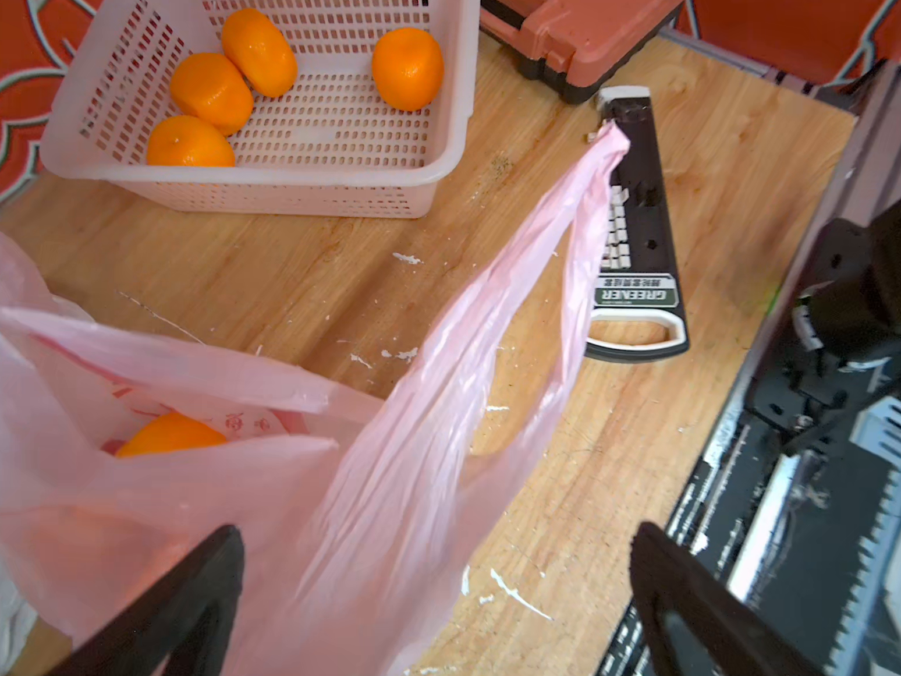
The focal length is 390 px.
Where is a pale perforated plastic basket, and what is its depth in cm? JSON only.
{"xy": [332, 152], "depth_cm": 42.3}
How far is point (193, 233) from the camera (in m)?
0.404
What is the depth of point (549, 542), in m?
0.296
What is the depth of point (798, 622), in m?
0.270
